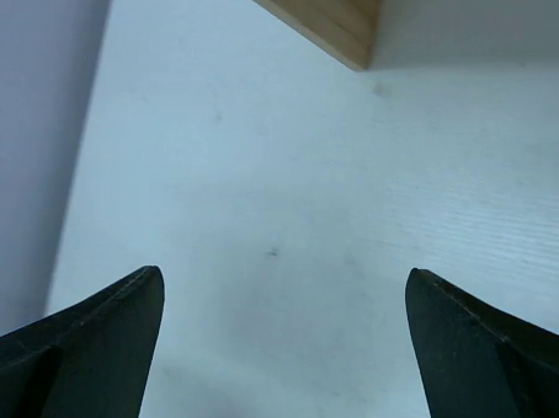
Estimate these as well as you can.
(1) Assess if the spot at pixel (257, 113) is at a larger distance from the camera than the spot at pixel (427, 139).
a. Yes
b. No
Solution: a. Yes
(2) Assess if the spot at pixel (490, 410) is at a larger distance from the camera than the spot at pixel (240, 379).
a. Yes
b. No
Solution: b. No
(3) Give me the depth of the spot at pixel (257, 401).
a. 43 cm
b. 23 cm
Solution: a. 43 cm
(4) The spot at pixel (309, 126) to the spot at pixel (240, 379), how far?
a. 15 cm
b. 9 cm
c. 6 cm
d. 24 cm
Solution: d. 24 cm
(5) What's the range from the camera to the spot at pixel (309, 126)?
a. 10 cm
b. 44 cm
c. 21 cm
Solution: b. 44 cm
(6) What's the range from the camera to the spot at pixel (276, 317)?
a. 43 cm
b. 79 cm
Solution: a. 43 cm
